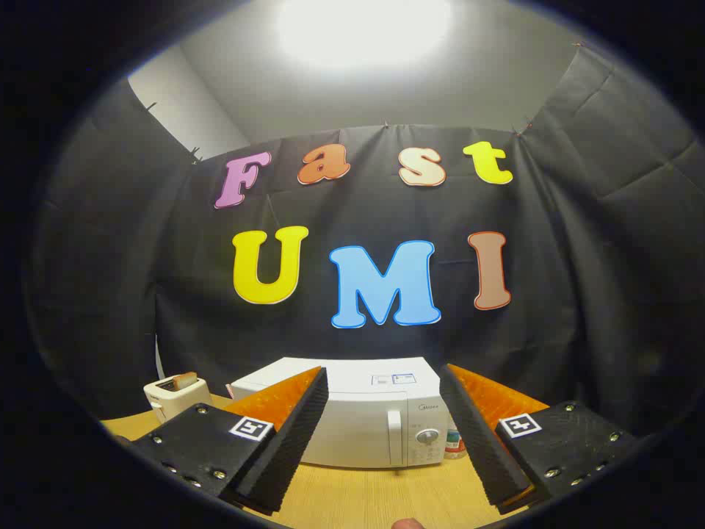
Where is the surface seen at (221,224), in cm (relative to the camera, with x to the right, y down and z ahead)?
(-58.6, -20.5, 94.2)

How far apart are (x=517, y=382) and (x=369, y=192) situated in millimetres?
949

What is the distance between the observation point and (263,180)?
39.07 inches

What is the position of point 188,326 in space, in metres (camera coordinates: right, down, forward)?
(-0.706, 0.282, 0.809)

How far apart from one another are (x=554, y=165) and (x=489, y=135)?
370 mm

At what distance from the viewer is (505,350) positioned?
0.616 meters

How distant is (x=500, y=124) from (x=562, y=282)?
1.918 meters

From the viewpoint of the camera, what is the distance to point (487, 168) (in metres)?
0.806

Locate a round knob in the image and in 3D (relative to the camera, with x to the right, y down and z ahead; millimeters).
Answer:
[428,436], at (113, 328, 286)

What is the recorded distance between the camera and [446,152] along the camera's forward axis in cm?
86.7

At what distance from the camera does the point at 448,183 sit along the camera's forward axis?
2.693ft

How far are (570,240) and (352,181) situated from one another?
0.862 m

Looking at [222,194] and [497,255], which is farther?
[222,194]

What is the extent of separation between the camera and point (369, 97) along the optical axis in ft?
5.342

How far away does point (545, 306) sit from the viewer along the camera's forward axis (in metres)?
0.600

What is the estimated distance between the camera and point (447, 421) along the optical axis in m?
0.290

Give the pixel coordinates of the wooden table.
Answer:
(380, 495)

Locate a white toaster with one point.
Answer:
(176, 396)

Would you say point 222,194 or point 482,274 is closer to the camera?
point 482,274

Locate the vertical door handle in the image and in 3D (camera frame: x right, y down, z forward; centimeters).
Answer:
(394, 437), at (5.6, 32.4, 29.1)

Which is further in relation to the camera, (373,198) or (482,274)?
(373,198)

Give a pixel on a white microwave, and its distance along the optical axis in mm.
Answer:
(357, 422), 308 mm
